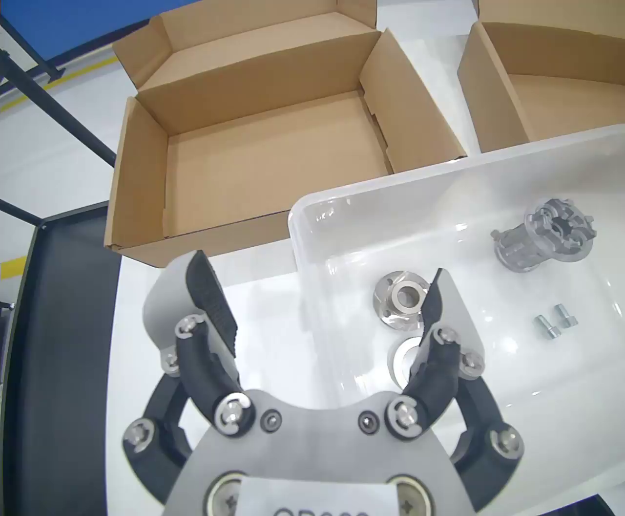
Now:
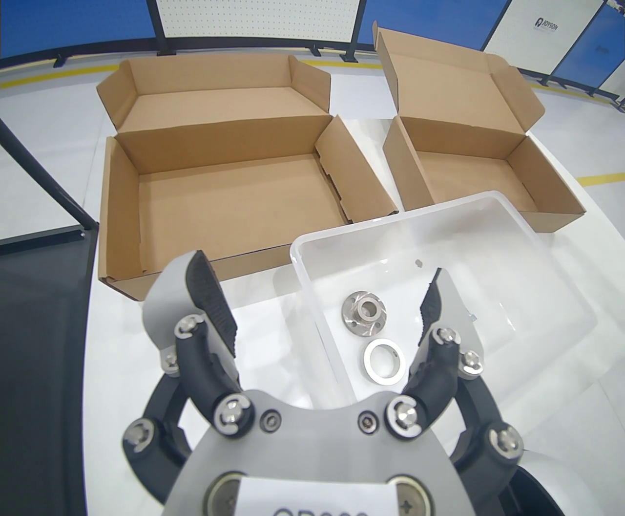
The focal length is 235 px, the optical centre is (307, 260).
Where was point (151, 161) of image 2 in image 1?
[176, 121]
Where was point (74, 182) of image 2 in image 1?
hidden
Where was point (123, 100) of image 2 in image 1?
[151, 58]
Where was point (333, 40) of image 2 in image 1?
out of view
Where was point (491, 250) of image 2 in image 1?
[615, 221]
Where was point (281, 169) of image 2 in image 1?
[317, 114]
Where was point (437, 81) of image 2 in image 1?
out of view
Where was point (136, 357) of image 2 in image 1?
hidden
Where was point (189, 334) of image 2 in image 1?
on the gripper
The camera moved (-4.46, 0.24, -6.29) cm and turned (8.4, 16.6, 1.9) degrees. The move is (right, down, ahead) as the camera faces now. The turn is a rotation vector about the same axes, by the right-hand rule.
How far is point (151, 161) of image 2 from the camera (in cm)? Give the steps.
In image 1: (176, 121)
Lens distortion: small
Corrected for the turn = (176, 121) rotated by (-8.4, -16.6, -1.9) degrees = (78, 144)
Parallax in x = 78 - 151 = -73 px
Pixels from centre = 78 - 307 = -229 px
Depth = (focal length · move right - pixels from centre · move ahead) / parallax = (235 · (-4.46) - (-229) · (-6.29)) / (-73) = (-1048.1 - 1440.41) / (-73) = -2488.51 / (-73) = 34.1 cm
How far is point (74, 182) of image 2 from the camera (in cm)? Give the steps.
In image 1: hidden, so can't triangulate
Estimated depth ≈ 95.5 cm
